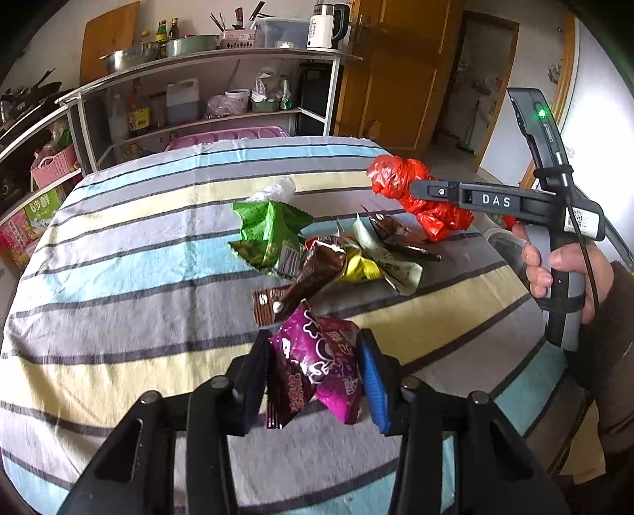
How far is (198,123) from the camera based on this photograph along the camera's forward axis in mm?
870

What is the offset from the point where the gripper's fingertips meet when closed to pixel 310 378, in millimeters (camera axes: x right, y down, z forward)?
(-1, 6, -42)

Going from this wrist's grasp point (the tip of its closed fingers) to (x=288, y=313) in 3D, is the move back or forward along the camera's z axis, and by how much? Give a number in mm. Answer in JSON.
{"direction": "forward", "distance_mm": 21}

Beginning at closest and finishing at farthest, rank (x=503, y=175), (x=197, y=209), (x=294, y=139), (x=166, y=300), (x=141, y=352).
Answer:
(x=141, y=352), (x=166, y=300), (x=197, y=209), (x=294, y=139), (x=503, y=175)

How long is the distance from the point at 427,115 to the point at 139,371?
5.722 ft

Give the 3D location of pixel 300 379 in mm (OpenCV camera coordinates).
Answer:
(-5, 42, 90)

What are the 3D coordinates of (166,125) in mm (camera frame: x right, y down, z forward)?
(-681, -682, 826)

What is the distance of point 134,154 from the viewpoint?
33.12 inches

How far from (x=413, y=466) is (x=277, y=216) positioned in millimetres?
163

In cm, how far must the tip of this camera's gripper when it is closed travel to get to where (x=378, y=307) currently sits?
6.1

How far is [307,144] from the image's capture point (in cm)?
36.6

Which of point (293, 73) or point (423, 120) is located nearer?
point (293, 73)

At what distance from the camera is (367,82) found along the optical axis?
922 millimetres

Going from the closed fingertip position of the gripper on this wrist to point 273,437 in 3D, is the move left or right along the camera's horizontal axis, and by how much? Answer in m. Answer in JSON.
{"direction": "left", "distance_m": 0.021}

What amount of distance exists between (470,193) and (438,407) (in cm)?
14.0

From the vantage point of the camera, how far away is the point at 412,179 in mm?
204

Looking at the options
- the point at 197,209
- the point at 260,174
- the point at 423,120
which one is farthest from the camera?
the point at 423,120

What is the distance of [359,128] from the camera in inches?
44.26

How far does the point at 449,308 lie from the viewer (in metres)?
0.17

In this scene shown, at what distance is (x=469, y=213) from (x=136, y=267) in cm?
31.6

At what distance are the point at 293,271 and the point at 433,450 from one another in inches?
5.37

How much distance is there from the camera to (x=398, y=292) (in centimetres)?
17.4

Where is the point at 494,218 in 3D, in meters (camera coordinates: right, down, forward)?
(0.827, -0.246, 0.868)

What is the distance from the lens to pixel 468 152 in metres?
2.64

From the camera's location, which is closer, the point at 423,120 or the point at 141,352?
the point at 141,352

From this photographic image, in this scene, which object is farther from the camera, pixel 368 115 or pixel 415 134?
pixel 415 134
